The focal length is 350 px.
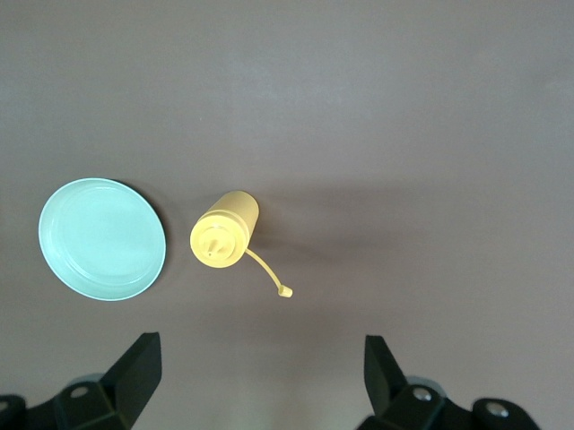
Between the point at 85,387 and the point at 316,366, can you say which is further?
the point at 316,366

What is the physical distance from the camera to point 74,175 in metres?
0.54

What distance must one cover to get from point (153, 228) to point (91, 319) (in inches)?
8.30

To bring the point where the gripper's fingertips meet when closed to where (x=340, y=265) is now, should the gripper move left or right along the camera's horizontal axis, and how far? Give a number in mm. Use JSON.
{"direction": "right", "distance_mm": 93}

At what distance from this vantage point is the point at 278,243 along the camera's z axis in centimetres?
55.3

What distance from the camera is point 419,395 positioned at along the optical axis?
103 millimetres

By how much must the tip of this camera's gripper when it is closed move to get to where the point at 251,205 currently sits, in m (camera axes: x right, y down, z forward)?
(-0.043, -0.075, 0.330)

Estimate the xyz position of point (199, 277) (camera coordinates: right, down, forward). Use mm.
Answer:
(-148, 100, 571)

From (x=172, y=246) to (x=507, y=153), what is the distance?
53.4 cm

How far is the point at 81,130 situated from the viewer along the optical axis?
521 millimetres

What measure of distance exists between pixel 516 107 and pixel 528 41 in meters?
0.09

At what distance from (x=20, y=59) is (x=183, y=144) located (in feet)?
0.86

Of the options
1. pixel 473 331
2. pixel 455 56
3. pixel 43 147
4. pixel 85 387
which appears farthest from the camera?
pixel 473 331

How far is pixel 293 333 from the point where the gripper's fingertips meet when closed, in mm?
449

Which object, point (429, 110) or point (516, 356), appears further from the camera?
point (516, 356)

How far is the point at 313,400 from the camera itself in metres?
0.62

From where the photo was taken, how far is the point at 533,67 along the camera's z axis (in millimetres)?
482

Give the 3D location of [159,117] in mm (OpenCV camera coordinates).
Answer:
(-193, -147, 513)

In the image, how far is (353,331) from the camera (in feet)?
1.92

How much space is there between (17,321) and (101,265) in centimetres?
20.0

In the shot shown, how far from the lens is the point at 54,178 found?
1.770ft

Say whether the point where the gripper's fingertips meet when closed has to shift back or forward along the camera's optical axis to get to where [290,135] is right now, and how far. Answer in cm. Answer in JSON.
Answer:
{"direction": "forward", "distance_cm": 35.0}

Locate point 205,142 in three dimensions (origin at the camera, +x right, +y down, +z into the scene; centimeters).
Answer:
(-12.5, -11.1, 52.0)

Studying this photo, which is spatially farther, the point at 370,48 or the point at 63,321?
the point at 63,321

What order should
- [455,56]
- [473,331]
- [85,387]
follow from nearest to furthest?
1. [85,387]
2. [455,56]
3. [473,331]

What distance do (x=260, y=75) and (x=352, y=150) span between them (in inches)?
6.72

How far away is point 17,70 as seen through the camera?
0.50m
